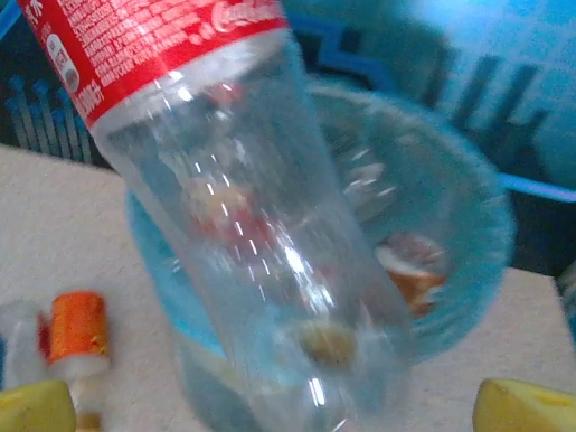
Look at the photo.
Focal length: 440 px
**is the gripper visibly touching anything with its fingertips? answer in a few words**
no, fingertips look open

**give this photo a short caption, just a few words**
clear plastic bottle over a lined bin

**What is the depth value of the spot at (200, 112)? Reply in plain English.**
Looking through the camera, the spot at (200, 112) is about 10.9 centimetres away.

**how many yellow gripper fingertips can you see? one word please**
two

